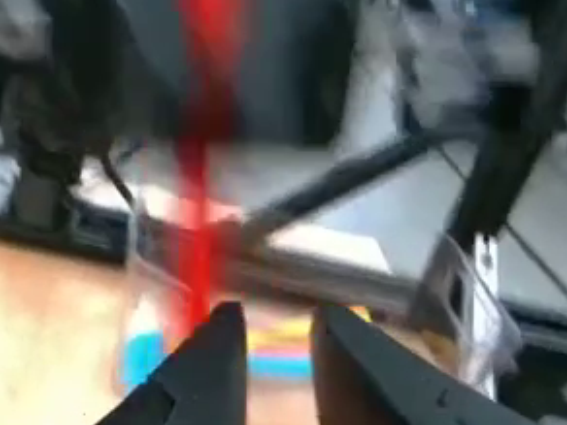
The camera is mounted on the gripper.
**Question:** More than 98 centimetres between the camera and the surface at (441, 222)? (yes/no)
**Answer:** No

**Question:** Q: distance between the surface at (251, 295) and the surface at (534, 162)? A rough figure will do. Say it as you would aloud.
**Answer:** Twenty-five centimetres

**Question:** For this image, is the camera closer to the surface at (251, 295) or not, when compared with the surface at (78, 303)? (yes/no)
**Answer:** No

**Question:** Give the 3D distance separating the surface at (544, 400) and the surface at (152, 400). A rough figure will do. Say it as you would aloud.
**Answer:** Sixty-three centimetres

**Question:** Let me know the depth of the surface at (82, 297). A rough figure will do. Say it as you would aloud.
**Answer:** Forty-seven centimetres

**Question:** Is the surface at (534, 162) nearer the camera than the surface at (152, 400) is? (yes/no)
**Answer:** No

**Question:** depth from camera for the surface at (544, 400)
A rough figure will do. Say it as you would aloud.
**Answer:** Sixty-two centimetres

**Question:** What's the distance between the surface at (78, 303) and the surface at (82, 297)? A rough figure will do. Say it as you would aloud.
**Answer:** One centimetre

